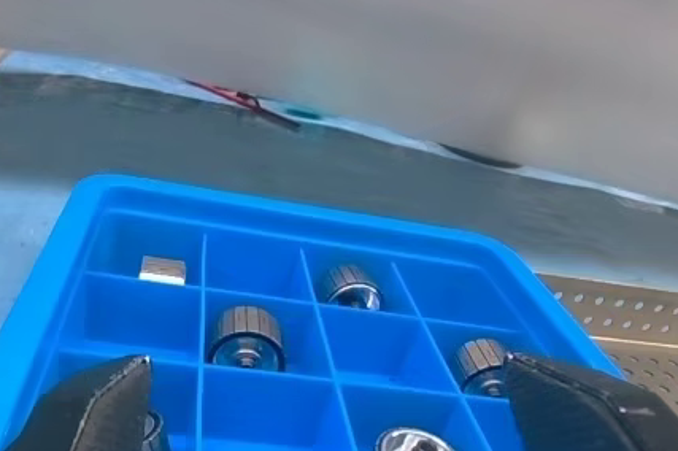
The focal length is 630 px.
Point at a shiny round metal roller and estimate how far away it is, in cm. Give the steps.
Location: (246, 340)
Opposite edges: (212, 332), (282, 341)
Size in pixels = √((282 - 212)² + (341 - 332)²) = 71 px
True size ≈ 3.0 cm
Distance from the camera = focal length · true size / size in pixels = 630 · 3.0 / 71 = 26.6 cm
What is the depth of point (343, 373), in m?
0.29
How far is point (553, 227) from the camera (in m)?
0.57
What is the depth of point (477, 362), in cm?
27.8
